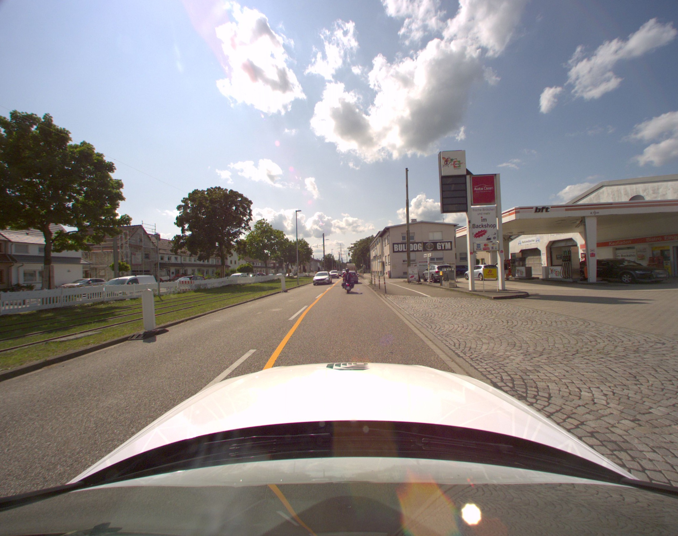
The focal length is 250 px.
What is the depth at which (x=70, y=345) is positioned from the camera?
5.67 meters

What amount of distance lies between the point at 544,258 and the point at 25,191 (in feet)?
142

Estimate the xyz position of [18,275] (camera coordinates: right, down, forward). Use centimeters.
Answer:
(-3246, 90, 2535)

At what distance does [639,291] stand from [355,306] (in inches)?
511

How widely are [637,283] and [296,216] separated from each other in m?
28.2

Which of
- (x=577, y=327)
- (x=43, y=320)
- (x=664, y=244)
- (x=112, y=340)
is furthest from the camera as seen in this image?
(x=664, y=244)

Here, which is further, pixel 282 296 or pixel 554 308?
pixel 282 296

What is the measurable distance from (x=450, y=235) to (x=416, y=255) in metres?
5.60

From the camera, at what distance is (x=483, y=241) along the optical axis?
13171 mm

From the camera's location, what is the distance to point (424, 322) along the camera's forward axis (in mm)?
6852

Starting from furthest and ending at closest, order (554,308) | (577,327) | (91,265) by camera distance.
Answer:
(91,265)
(554,308)
(577,327)

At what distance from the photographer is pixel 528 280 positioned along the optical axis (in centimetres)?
1977

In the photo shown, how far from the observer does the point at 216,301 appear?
1443 cm

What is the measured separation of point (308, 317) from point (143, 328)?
15.2 ft

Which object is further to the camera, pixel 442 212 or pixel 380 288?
pixel 380 288

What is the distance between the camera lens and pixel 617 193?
69.9 ft

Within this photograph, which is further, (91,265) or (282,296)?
(91,265)

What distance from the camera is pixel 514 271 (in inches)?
921

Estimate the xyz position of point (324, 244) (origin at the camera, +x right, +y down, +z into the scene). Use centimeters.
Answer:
(-448, -502, 5819)

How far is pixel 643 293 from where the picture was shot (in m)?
11.0

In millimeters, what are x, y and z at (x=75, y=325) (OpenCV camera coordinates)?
(-8793, 1929, 8334)

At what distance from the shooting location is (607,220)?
1859 centimetres

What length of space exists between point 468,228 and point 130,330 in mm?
14260
